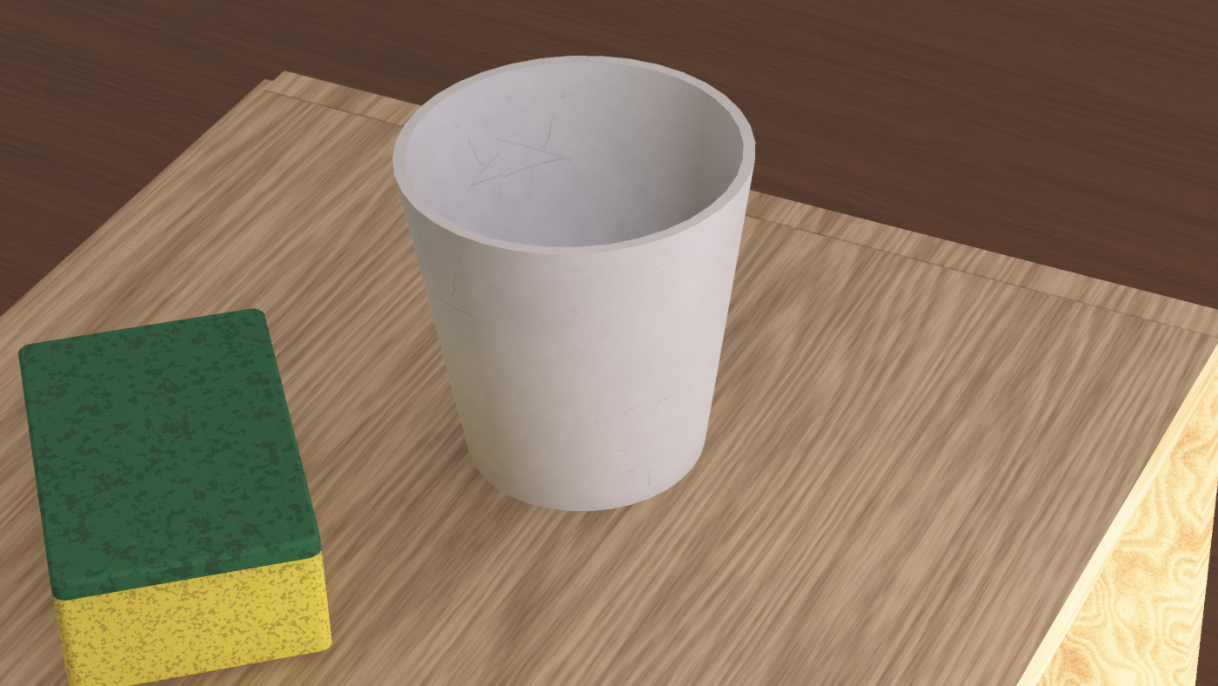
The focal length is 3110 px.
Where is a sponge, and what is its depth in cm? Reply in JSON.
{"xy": [172, 501], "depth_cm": 75.2}
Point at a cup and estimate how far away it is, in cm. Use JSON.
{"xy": [582, 326], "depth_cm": 75.5}
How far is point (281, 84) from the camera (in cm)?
97.4
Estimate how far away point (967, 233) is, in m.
2.023
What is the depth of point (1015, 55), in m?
2.199
